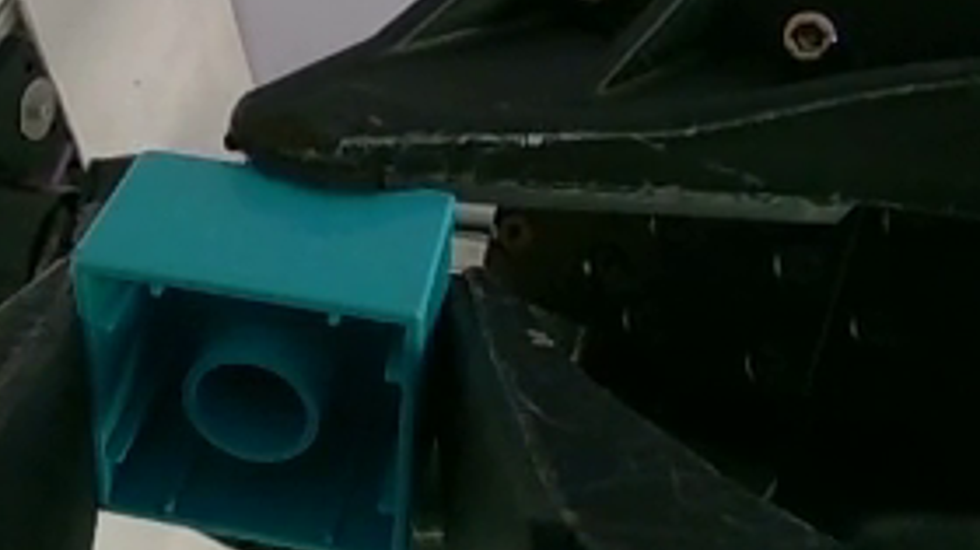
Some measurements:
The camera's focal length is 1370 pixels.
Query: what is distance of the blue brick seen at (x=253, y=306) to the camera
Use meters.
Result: 0.126 meters
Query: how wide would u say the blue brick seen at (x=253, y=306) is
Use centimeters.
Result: 3.1 centimeters
